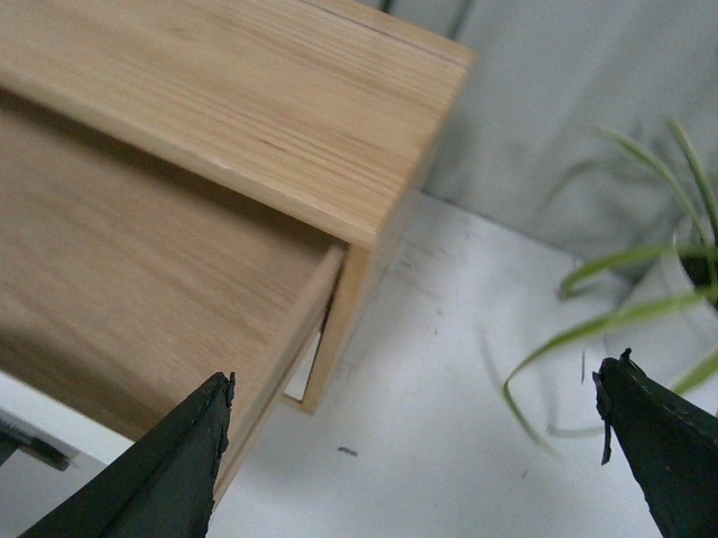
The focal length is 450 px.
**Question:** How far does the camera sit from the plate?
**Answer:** No plate in view

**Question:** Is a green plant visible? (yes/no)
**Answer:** Yes

